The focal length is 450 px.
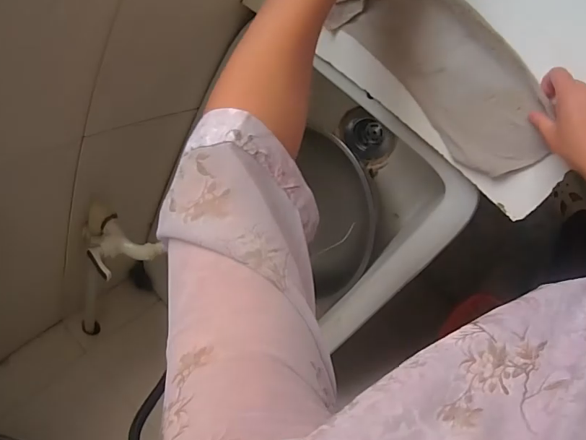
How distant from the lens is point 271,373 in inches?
8.20

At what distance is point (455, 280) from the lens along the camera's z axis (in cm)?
133.6

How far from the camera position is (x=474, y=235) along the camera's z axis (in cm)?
124.4

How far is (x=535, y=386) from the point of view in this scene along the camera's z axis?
7.70 inches

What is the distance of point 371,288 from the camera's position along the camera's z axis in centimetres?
60.5

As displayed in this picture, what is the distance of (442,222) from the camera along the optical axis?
1.715 feet

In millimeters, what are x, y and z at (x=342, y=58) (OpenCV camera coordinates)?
(51, -190, 498)

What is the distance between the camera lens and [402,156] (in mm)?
707

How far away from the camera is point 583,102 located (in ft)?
1.041

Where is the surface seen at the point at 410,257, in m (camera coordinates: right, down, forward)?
(0.152, 0.048, 0.566)

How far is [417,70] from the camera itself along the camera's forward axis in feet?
1.493

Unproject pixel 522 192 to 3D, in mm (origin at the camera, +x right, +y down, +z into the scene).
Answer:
(241, -37, 432)
